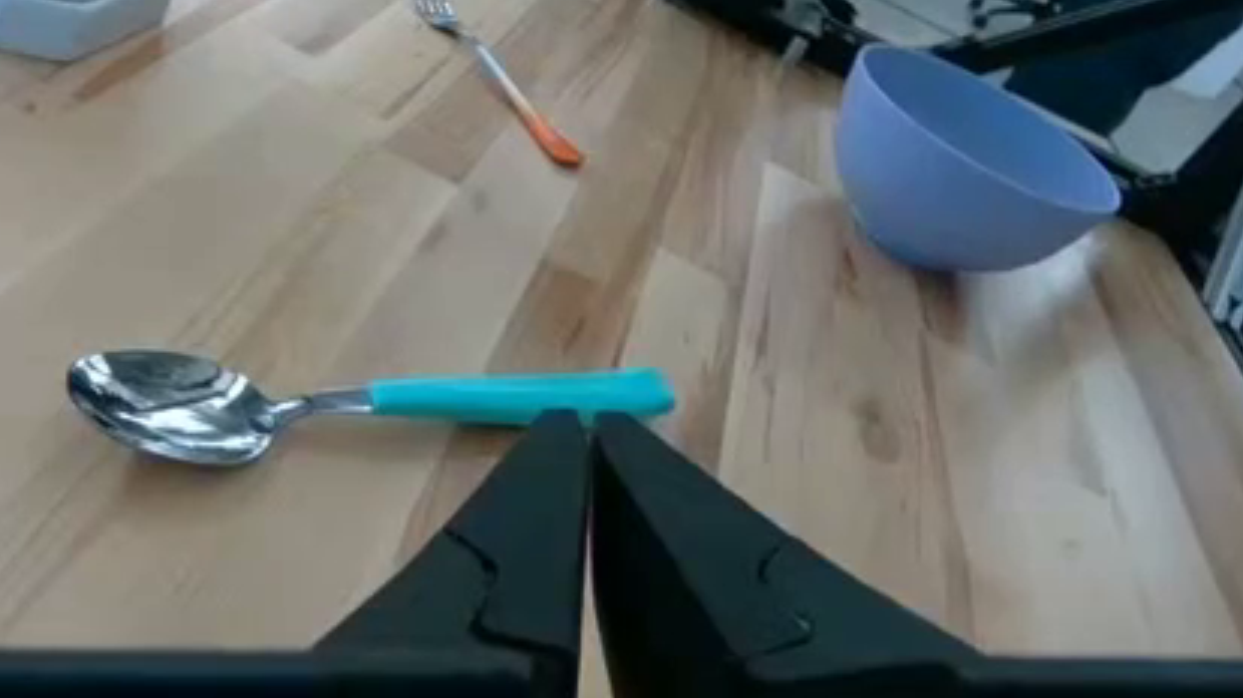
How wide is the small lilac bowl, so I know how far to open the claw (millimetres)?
Side to side, the width of the small lilac bowl is about 123 mm.
